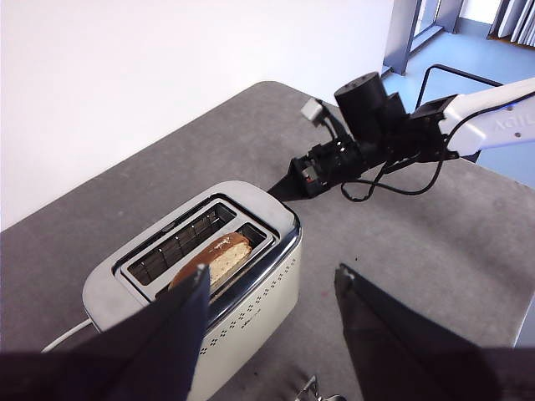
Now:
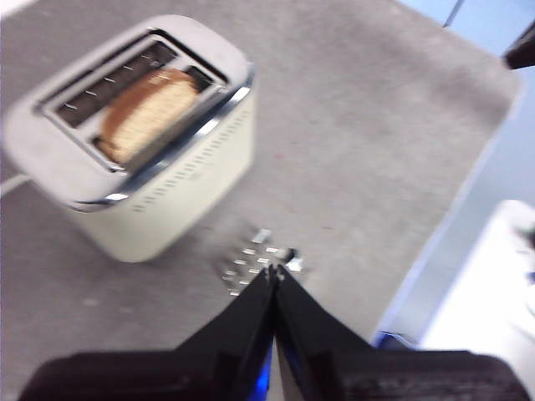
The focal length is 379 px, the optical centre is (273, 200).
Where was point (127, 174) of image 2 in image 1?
hidden
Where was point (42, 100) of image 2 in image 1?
[121, 260]
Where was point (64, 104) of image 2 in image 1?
[139, 263]
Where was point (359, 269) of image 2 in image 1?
out of view
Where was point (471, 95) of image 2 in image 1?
[513, 227]
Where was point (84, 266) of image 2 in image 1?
out of view
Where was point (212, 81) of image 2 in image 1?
[264, 235]
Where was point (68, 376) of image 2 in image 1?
on the gripper
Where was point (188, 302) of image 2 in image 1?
out of view
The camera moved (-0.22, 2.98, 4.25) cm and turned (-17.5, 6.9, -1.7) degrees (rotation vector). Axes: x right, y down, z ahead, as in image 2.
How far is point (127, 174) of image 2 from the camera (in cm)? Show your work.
Match in image 1: hidden, so can't triangulate
Depth ≈ 35.4 cm
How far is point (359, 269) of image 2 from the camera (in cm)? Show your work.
Match in image 1: out of view, so can't triangulate
Depth ≈ 52.2 cm
